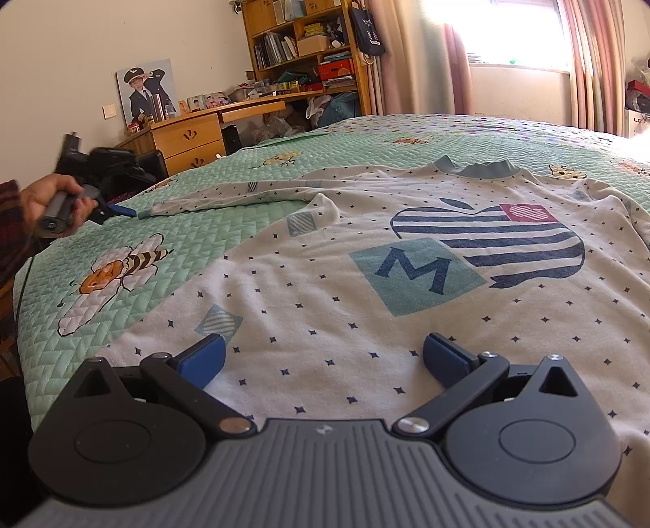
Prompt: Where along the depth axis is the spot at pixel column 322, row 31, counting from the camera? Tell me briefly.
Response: Close to 1.88m.

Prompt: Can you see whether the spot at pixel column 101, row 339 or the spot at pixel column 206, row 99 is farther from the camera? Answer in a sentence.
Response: I'd go with the spot at pixel column 206, row 99.

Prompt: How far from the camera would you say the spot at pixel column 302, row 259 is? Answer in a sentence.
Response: It's about 0.23m away.

